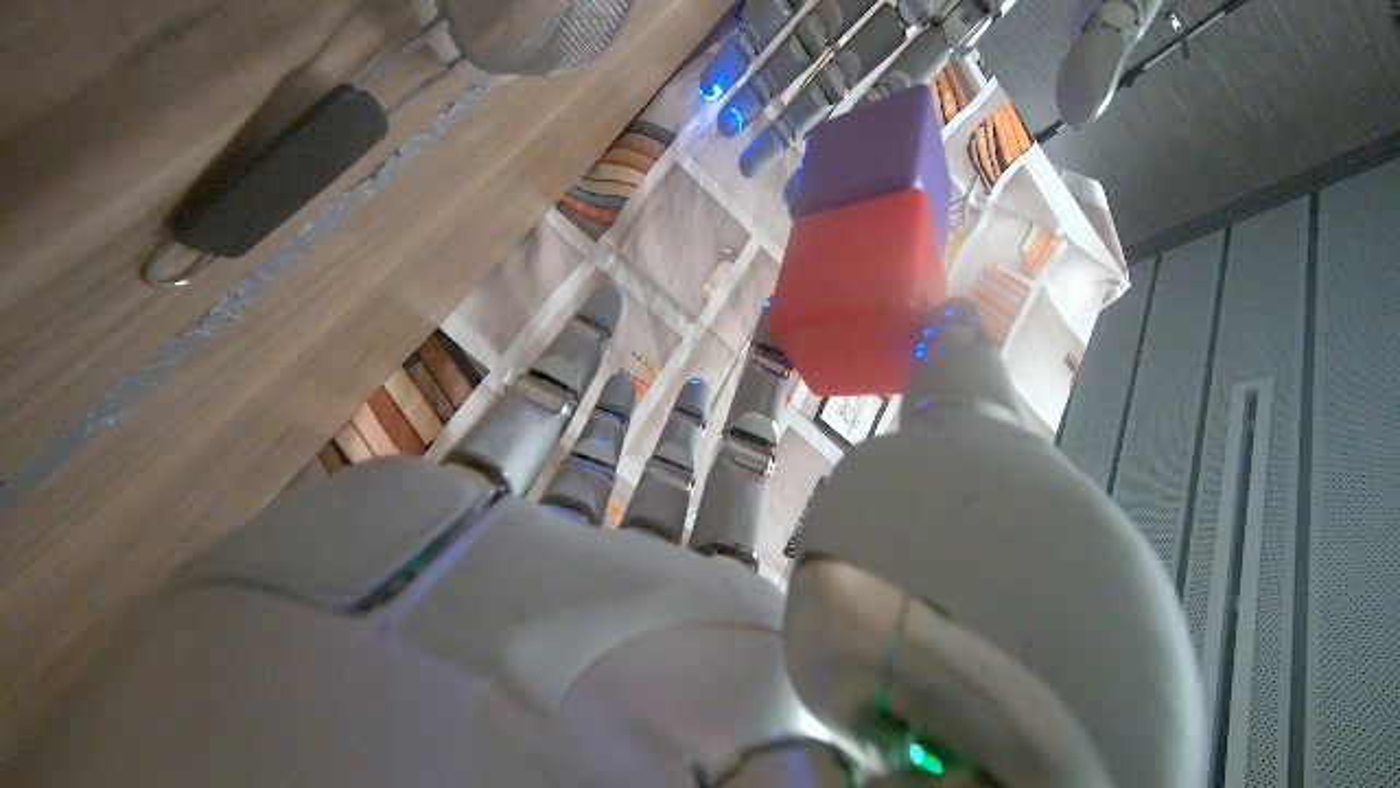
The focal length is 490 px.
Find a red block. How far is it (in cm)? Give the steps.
Location: (858, 305)
Opposite edges: (771, 317), (942, 282)
Span in the image = sqrt((942 - 771)^2 + (317 - 282)^2) = 175 px
True span: about 4.4 cm
Depth = focal length * true span / span in the image = 490 * 4.4 / 175 = 12.3 cm
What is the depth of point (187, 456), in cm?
28.6
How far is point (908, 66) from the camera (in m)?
0.216
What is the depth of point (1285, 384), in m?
1.336
